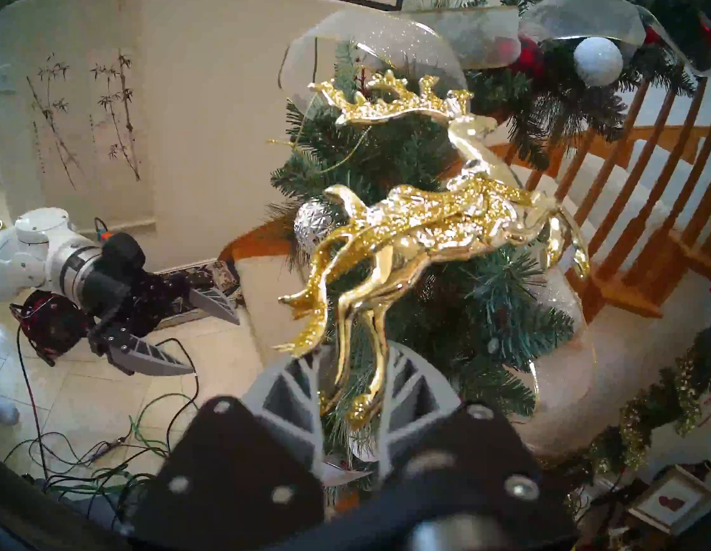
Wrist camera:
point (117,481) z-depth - 879 millimeters
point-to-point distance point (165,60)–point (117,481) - 1590 millimeters
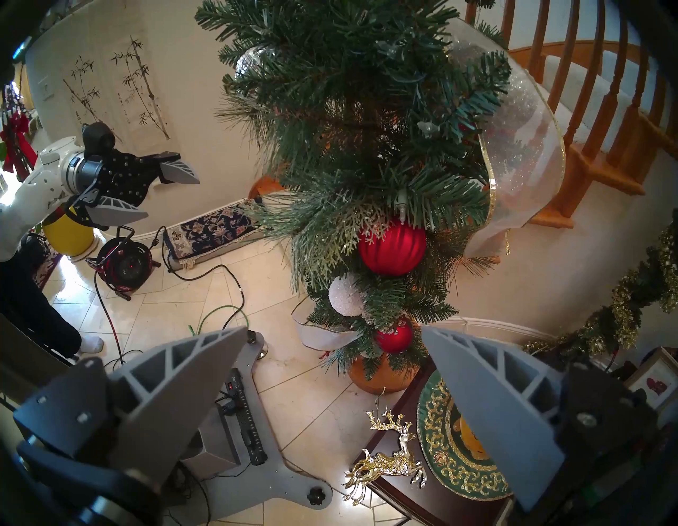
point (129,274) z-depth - 1375 millimeters
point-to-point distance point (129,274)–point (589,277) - 2191 millimeters
